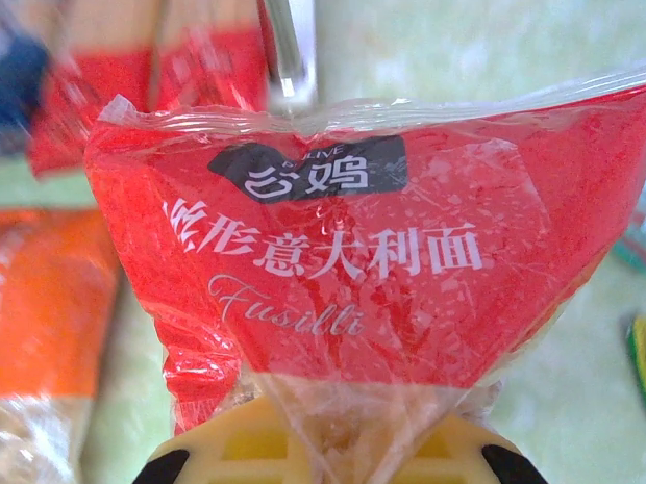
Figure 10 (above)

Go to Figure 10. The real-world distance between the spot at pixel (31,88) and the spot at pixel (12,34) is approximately 2.0 inches.
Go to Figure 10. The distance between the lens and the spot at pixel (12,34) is 11.7 inches.
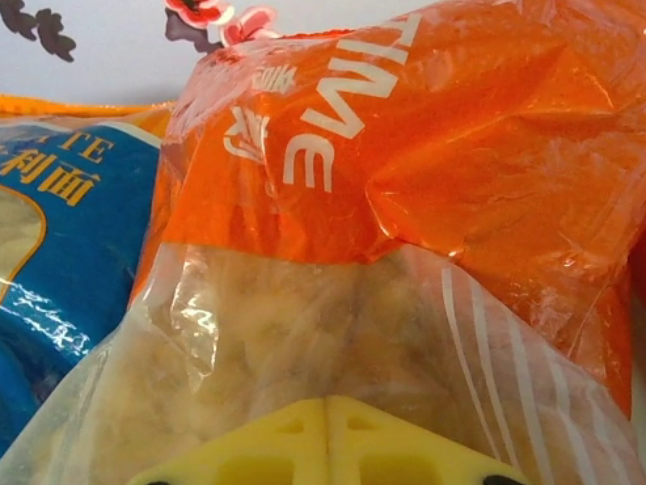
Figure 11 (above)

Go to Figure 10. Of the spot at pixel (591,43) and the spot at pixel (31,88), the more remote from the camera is the spot at pixel (591,43).
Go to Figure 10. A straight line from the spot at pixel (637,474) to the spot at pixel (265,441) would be 10.9 inches long.
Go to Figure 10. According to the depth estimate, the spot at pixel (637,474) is 9.3 inches from the camera.
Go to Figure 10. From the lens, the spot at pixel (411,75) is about 14.8 inches away.
